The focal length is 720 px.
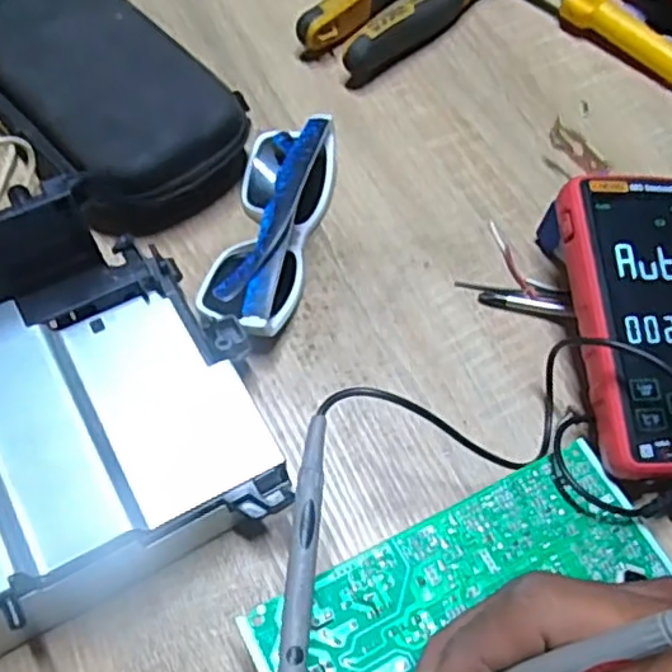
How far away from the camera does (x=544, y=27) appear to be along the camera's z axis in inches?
19.68

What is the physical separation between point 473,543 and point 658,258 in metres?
0.167

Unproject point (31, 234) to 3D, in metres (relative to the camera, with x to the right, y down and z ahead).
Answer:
(-0.123, -0.040, 0.307)

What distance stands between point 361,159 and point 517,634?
308 millimetres

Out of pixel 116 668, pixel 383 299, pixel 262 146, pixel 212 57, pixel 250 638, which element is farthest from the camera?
pixel 212 57

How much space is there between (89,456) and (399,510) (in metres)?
0.136

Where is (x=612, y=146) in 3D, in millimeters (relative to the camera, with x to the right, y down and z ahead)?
(171, -116, 443)

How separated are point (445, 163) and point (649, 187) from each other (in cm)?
12.7

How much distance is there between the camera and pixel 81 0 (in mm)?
442

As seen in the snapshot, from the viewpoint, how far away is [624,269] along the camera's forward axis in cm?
33.8

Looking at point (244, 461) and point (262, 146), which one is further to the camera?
point (262, 146)

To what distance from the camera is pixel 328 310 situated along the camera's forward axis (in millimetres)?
386

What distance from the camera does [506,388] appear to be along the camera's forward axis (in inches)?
14.18

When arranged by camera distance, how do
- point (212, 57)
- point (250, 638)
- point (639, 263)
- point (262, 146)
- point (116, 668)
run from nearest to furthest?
point (250, 638), point (116, 668), point (639, 263), point (262, 146), point (212, 57)

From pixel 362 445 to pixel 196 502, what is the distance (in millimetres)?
87

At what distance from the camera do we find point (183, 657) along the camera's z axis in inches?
11.66

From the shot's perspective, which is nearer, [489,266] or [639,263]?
[639,263]

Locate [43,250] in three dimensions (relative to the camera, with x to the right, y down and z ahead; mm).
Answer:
(-123, -35, 320)

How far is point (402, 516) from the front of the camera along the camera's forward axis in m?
0.326

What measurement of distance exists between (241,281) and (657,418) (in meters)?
0.205

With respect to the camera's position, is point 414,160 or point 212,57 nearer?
point 414,160

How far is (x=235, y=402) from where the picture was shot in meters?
0.322

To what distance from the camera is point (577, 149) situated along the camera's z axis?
414mm
